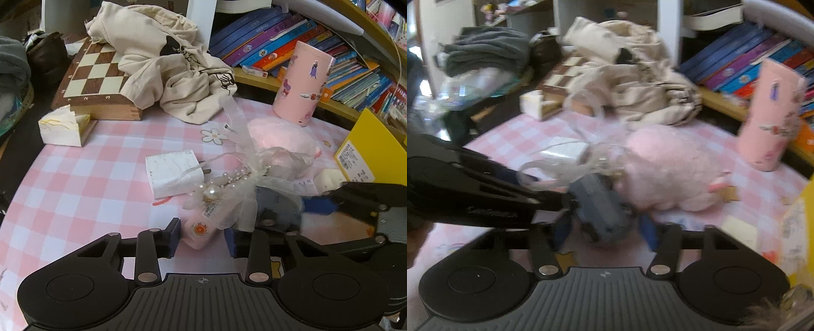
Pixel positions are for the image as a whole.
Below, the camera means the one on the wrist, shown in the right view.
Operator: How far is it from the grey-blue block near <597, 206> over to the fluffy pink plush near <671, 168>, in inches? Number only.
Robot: 2.7
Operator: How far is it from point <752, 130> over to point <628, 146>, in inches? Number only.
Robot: 8.2
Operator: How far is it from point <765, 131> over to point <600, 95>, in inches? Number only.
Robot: 10.5
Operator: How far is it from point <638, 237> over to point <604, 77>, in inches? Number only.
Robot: 9.3
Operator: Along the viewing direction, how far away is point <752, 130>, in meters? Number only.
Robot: 0.216
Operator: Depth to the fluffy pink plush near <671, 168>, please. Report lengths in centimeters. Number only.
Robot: 14.9
